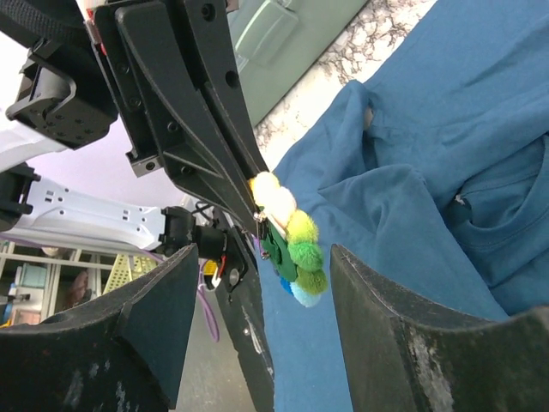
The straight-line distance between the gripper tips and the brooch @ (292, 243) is 1.4 centimeters.
